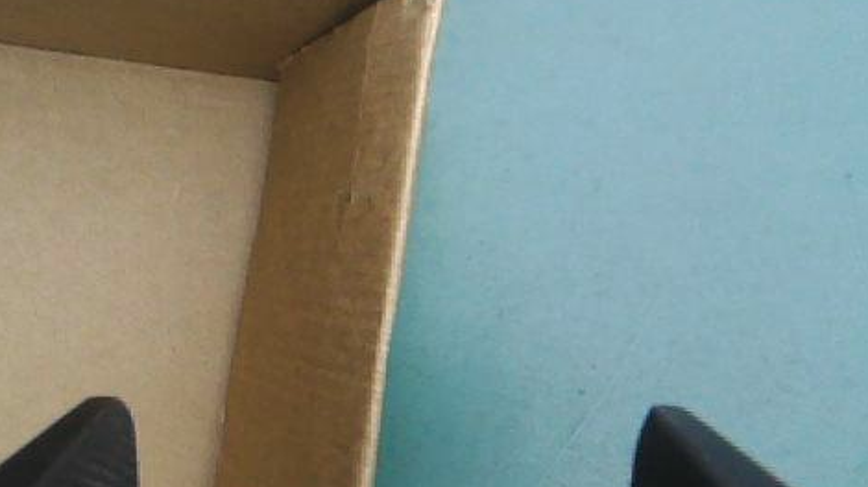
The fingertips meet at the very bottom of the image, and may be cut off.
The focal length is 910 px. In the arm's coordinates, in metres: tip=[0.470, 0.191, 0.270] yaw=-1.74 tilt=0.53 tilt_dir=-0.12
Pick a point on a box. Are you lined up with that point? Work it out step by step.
Box: pixel (100, 159)
Spot straight below the gripper: (391, 417)
Error right in the picture ≈ -0.098 m
Error up in the picture ≈ 0.084 m
Picture right, in the arm's axes = (cos(yaw), sin(yaw)) = (cos(-1.74), sin(-1.74)) = (-0.168, -0.986)
Picture up, in the arm's axes = (-sin(yaw), cos(yaw)) = (0.986, -0.168)
Move = error right × picture right + error up × picture up = -0.098 × (-0.168, -0.986) + 0.084 × (0.986, -0.168) = (0.099, 0.083) m
Target = tip + move = (0.470, 0.191) + (0.099, 0.083) = (0.569, 0.274) m
Length of the move = √(0.099² + 0.083²) = 0.129 m
Lined up (within 0.02 m)? 0.129 ≥ 0.02, so no
